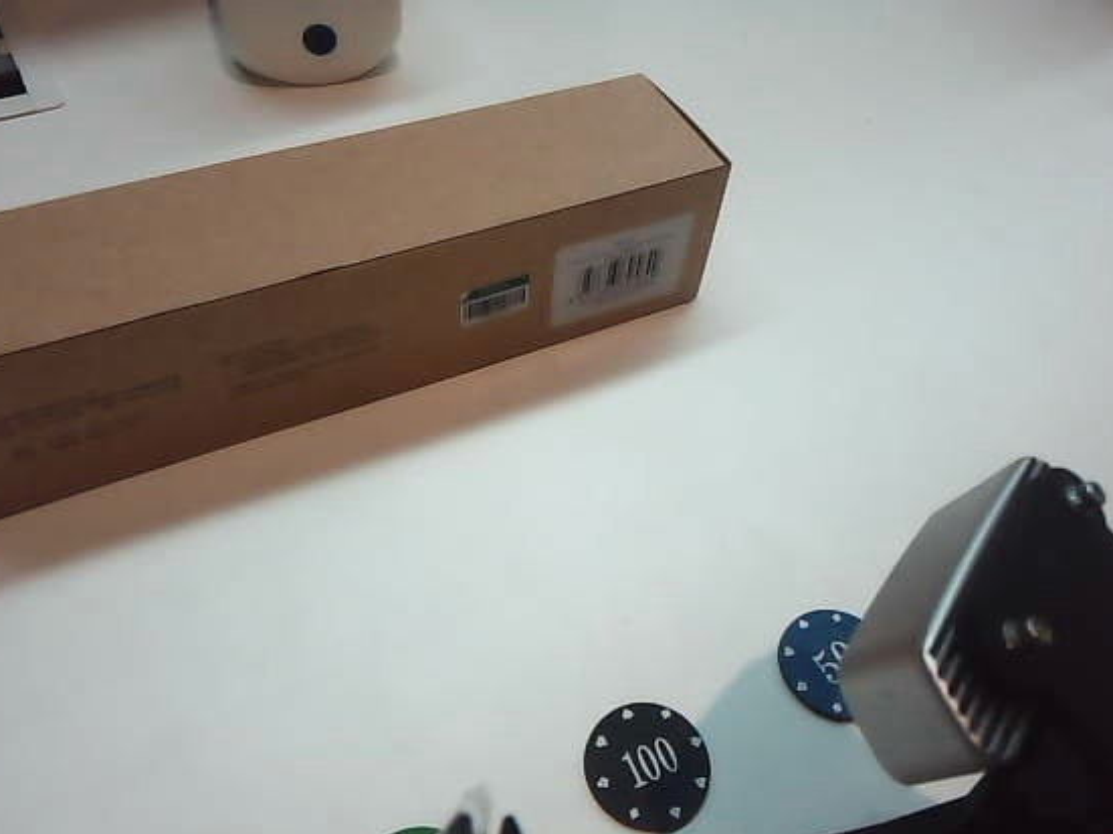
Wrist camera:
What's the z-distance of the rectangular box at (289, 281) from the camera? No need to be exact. approx. 29 cm
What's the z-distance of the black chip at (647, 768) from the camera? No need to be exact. approx. 28 cm
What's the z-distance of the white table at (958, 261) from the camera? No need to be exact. approx. 43 cm
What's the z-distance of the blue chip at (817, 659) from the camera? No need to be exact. approx. 30 cm
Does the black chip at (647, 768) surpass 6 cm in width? no
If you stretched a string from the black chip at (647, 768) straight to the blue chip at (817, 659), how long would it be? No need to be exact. approx. 7 cm
